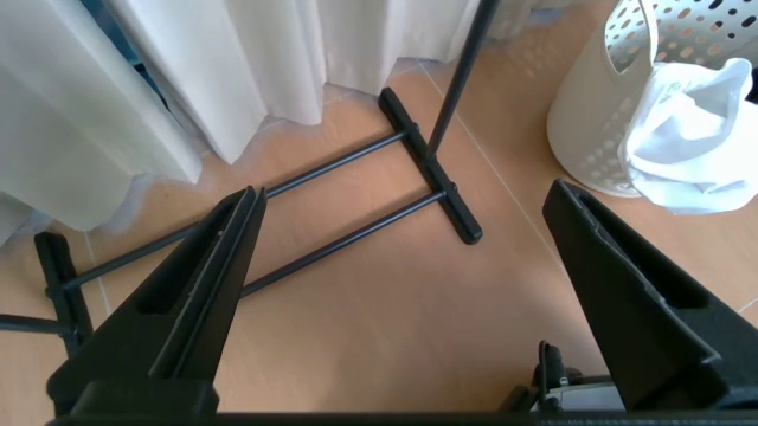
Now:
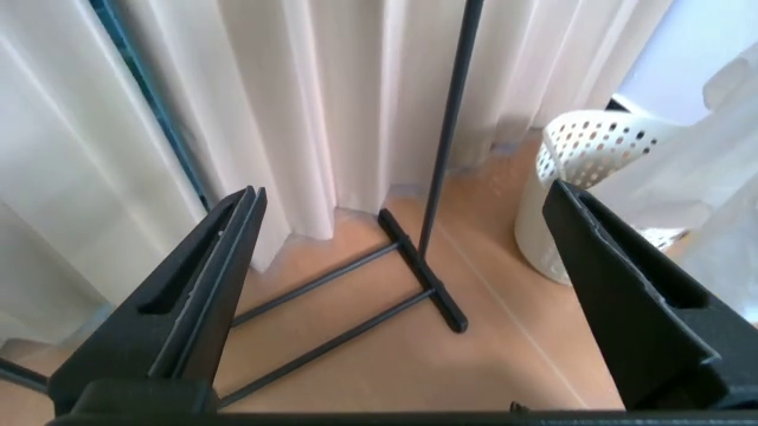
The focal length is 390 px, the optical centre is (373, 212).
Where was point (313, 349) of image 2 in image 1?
[297, 258]
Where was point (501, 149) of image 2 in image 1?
[540, 16]
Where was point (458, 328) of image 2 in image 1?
[471, 239]
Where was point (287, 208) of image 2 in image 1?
[262, 86]
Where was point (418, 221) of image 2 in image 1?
[432, 110]
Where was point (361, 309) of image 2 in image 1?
[356, 212]
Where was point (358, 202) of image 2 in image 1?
[354, 80]
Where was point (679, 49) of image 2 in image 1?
out of view
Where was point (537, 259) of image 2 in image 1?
[573, 163]
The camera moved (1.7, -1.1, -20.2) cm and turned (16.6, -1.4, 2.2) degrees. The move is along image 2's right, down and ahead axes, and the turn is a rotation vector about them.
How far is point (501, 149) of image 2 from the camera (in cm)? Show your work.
Match in image 1: (540, 16)
Lens distortion: small
With the camera's turn undone = (540, 16) rotated by (-16.6, 1.4, -2.2) degrees = (530, 136)
Shift in x = 530 - 501 = 29 px
Pixels from centre = 530 - 373 = 157 px
Depth = (focal length * move right - pixels from centre * move ahead) / shift = (390 * 1.7 - 157 * (-20.2)) / 29 = (663 - (-3171.4)) / 29 = 3834.4 / 29 = 132.2 cm
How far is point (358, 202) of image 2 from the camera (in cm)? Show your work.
Match in image 1: (354, 80)
Lens distortion: small
With the camera's turn undone = (354, 80) rotated by (-16.6, 1.4, -2.2) degrees = (362, 198)
Shift in x = 362 - 358 = 4 px, too small to triangulate
Depth ≈ 111.2 cm
